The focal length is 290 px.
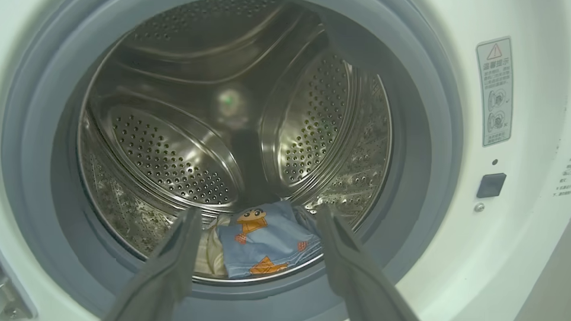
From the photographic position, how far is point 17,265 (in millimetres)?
182

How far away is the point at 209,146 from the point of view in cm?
51.7

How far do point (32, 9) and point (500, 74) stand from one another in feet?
0.918

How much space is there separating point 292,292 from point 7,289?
0.245 m

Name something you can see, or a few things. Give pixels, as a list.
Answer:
- drum (167, 150)

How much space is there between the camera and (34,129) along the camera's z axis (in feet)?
0.496

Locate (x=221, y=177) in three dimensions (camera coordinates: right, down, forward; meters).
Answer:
(-0.117, 0.032, 0.533)

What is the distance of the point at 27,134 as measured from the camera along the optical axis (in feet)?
0.495

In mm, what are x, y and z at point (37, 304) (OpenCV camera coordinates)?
(-186, 108, 200)

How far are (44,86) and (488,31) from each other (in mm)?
265

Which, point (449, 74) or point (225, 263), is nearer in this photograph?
point (449, 74)

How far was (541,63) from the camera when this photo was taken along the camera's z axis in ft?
0.663

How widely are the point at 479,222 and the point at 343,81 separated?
343 millimetres

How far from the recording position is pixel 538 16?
0.609 ft

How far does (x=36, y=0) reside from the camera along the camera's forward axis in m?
0.127

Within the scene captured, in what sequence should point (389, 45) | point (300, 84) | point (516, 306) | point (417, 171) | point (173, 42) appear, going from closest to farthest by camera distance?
point (389, 45)
point (417, 171)
point (516, 306)
point (173, 42)
point (300, 84)

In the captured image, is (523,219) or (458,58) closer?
(458,58)

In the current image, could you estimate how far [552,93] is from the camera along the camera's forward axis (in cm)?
20.9
